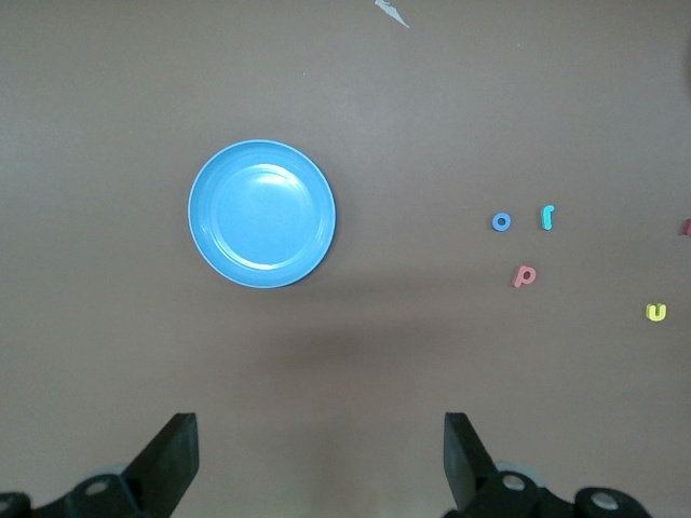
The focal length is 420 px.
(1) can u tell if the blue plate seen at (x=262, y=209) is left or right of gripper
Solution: left
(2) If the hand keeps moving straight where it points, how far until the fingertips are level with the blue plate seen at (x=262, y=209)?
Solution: 16.6 in
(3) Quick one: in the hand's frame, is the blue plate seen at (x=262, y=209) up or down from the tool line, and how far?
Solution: 3.9 in up
